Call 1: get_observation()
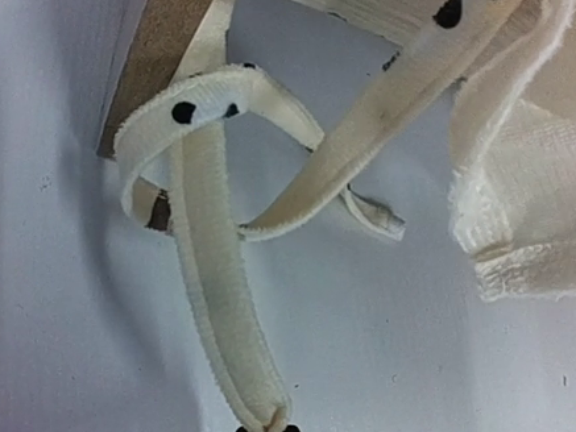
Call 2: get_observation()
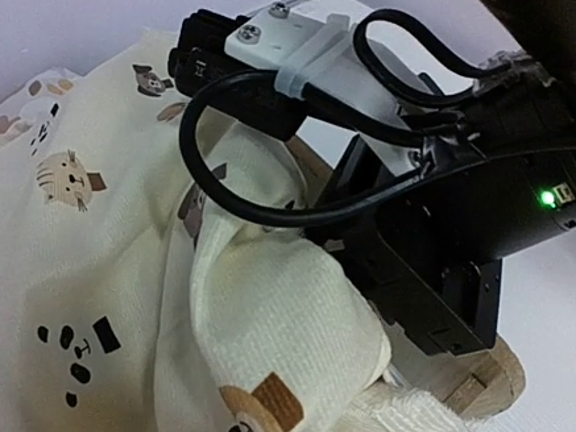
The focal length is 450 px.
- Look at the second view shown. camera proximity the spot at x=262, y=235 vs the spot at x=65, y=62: the spot at x=262, y=235
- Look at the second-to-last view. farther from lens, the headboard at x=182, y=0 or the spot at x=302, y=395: the spot at x=302, y=395
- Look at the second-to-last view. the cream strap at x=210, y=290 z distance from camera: 4 inches
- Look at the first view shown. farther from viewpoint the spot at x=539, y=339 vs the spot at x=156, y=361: the spot at x=539, y=339
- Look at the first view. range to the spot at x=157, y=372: 5 inches
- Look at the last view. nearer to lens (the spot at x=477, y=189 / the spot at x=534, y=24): the spot at x=534, y=24
